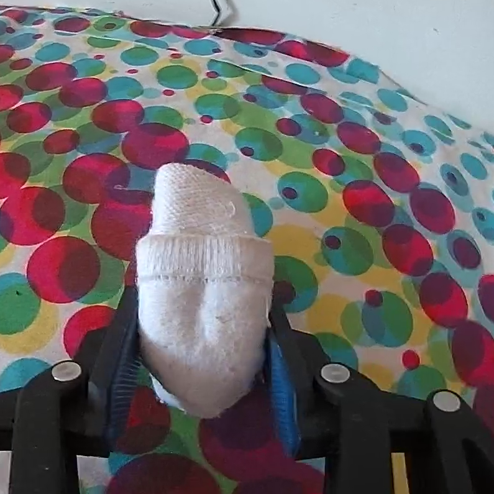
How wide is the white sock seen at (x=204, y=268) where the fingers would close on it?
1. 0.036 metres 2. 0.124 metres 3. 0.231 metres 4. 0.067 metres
1
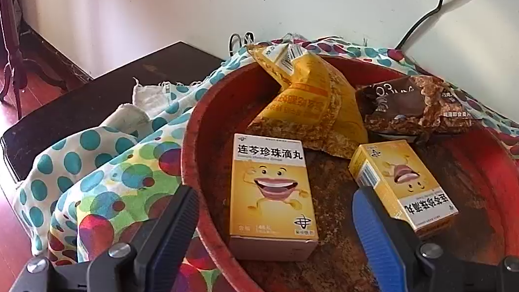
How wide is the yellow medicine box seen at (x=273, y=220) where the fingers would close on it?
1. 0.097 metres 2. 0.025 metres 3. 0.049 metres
3
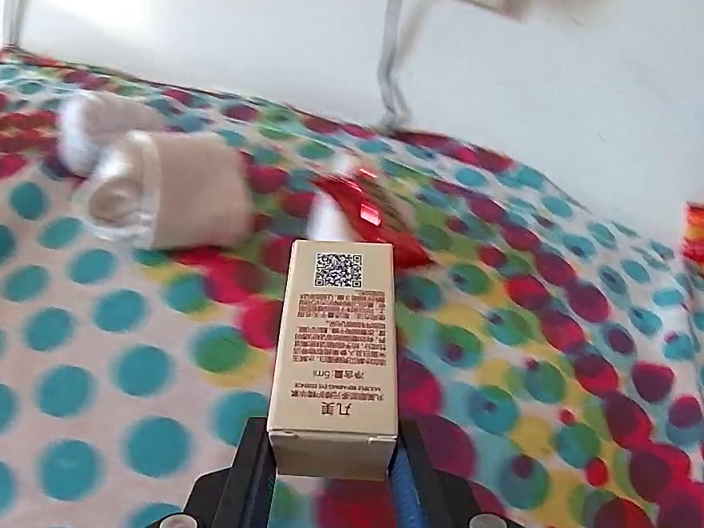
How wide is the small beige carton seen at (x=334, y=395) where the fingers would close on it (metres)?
0.028 metres.
